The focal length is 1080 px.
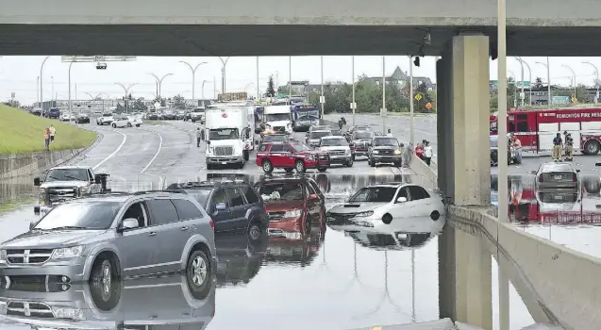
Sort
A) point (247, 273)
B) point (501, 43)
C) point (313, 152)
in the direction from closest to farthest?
point (247, 273) → point (501, 43) → point (313, 152)

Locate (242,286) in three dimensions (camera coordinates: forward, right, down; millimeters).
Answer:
(17626, -954, 1978)

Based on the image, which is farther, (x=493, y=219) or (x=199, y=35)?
(x=199, y=35)

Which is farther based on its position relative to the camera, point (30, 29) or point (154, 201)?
point (30, 29)

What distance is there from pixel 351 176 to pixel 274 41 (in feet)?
71.1

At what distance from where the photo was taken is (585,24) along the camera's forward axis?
33.6 meters

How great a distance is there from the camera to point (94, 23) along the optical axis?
105 feet

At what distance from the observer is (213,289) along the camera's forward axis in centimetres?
1702

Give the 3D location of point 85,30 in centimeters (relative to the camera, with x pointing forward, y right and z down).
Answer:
(3412, -680, -425)

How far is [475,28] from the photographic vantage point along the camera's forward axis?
34.8m

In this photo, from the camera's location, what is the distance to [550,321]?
13524 mm

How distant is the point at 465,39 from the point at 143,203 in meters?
19.2

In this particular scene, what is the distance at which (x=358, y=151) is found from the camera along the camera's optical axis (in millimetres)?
79500

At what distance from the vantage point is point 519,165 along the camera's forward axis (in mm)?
75437

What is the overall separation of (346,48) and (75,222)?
26.5m

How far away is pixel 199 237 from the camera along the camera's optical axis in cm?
1828

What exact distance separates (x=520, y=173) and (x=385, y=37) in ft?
101

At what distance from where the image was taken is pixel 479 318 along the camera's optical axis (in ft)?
45.9

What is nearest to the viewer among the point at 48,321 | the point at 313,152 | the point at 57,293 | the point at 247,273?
the point at 48,321

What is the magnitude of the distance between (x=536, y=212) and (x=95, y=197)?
20944mm

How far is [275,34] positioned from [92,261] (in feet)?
68.8

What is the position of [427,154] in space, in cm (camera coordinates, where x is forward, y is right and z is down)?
(7294, 860, -73)

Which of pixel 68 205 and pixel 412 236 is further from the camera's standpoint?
pixel 412 236
